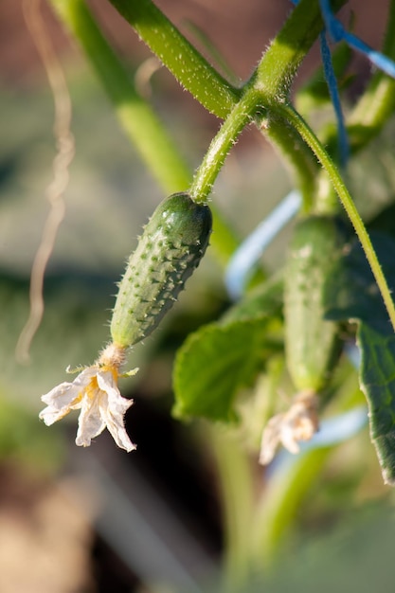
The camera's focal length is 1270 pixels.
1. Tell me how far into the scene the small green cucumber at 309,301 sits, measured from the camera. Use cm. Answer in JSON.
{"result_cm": 37.3}
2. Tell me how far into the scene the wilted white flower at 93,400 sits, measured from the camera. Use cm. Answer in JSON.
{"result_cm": 31.4}
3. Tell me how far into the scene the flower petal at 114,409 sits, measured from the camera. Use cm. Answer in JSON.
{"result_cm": 30.5}
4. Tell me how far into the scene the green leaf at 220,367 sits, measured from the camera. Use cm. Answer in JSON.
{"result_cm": 42.0}
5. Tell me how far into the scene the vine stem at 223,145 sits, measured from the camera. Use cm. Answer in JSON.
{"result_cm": 30.6}
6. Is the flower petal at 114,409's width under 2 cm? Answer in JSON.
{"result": true}
